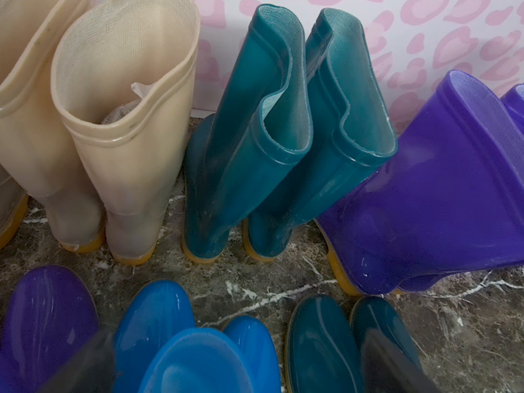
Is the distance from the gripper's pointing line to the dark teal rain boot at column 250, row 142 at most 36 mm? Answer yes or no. Yes
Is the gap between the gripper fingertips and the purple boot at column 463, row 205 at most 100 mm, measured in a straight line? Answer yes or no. No
